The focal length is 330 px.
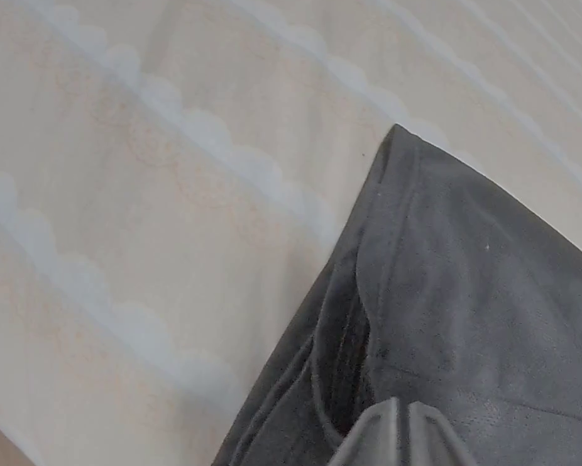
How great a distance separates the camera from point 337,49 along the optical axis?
17.0cm

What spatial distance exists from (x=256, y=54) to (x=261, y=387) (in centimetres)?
15.2

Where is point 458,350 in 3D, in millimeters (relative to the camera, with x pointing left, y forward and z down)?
(-69, 121, 51)

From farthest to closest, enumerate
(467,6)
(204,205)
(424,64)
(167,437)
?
1. (467,6)
2. (424,64)
3. (204,205)
4. (167,437)

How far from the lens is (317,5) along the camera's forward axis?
0.585 ft

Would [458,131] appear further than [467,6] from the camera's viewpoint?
No

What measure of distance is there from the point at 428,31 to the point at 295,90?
0.378ft

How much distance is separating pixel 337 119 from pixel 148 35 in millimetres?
106

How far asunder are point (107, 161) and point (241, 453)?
0.399 feet

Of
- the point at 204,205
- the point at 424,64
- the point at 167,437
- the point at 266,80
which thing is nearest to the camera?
the point at 167,437

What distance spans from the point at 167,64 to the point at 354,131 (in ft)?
0.315

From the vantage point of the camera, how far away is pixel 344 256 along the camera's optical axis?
13.3 cm

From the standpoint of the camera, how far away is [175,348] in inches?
4.63

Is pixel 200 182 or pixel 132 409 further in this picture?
pixel 200 182

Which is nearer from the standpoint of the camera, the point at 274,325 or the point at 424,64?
the point at 274,325

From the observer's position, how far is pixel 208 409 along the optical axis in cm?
11.2

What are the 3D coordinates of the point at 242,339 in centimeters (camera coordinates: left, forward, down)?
(1.9, 12.1, 3.9)

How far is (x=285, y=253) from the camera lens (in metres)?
0.133

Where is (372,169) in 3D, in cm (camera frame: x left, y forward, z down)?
(-3.7, 14.9, -3.0)

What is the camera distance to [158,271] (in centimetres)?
12.5

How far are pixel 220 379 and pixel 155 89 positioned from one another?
4.90 inches

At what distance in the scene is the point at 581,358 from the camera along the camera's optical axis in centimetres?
12.5

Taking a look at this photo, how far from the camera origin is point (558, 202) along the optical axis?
6.40 inches
